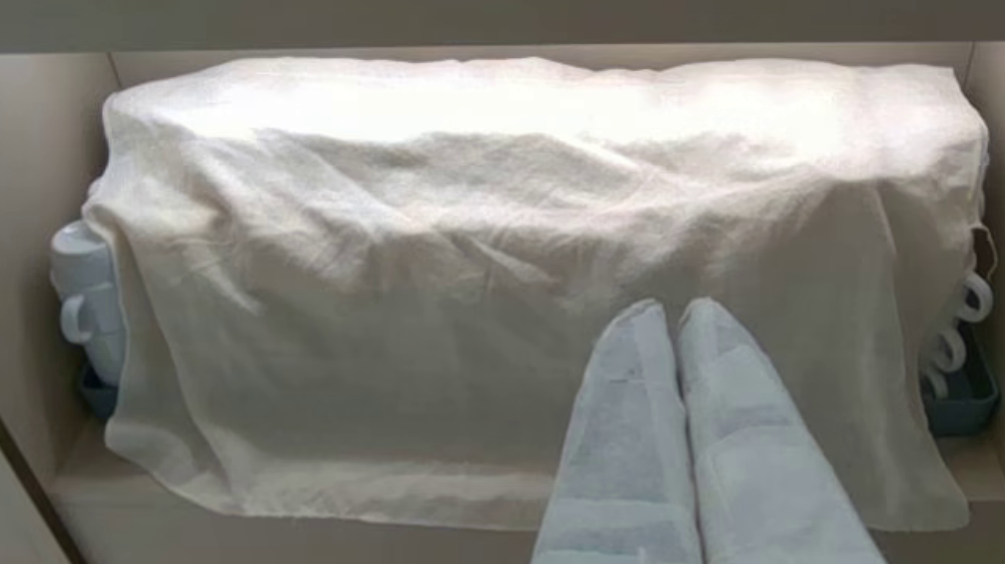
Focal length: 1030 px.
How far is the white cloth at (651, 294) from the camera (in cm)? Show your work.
Real size: about 67.4 cm
Edges: (122, 294), (961, 294)
Apparent size = 961 - 122 = 839 px
Depth = focal length * real size / apparent size = 1030 * 67.4 / 839 = 82.7 cm
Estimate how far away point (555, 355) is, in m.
0.84
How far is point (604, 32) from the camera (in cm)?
56.6
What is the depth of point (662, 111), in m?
0.87
